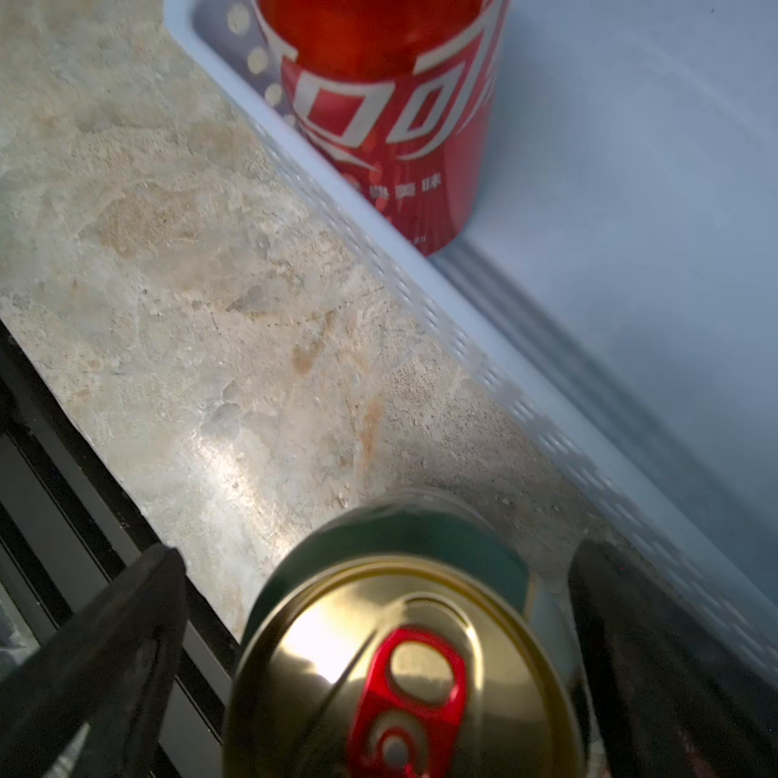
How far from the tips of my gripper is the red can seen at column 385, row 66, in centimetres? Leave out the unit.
12.0

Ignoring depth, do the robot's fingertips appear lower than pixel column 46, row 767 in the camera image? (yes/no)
no

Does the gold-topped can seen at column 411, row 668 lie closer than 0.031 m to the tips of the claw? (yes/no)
yes

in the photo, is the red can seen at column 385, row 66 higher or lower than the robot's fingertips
higher

